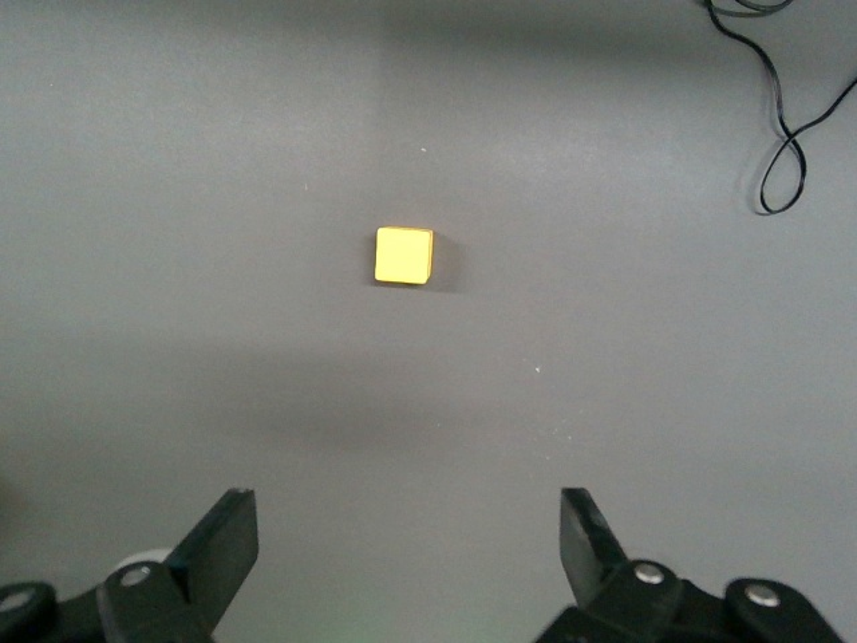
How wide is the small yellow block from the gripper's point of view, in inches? Around 2.1 inches.
